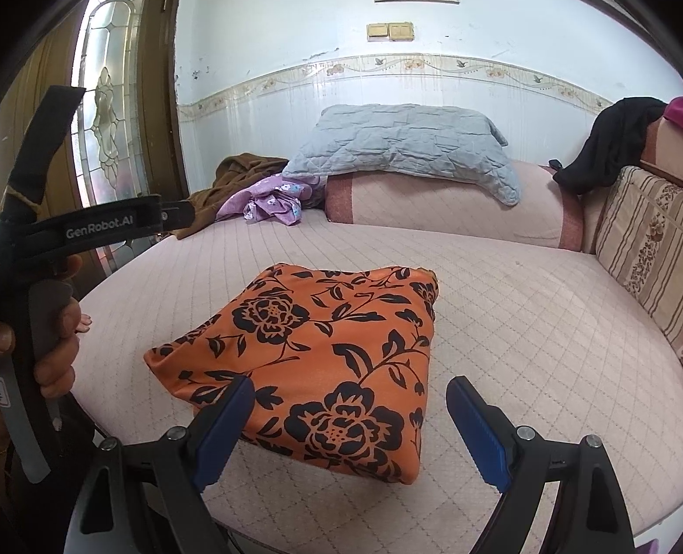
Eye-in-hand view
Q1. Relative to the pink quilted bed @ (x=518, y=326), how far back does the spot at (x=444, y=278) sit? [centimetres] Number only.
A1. 12.4

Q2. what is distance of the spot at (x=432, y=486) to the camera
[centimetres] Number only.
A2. 15.3

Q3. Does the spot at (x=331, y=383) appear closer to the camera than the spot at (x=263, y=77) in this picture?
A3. Yes.

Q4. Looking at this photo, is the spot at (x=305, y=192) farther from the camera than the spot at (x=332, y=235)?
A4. Yes.

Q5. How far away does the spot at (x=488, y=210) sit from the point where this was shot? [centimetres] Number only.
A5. 61.5

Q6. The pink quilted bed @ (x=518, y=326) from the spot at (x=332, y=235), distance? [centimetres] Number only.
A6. 45.6

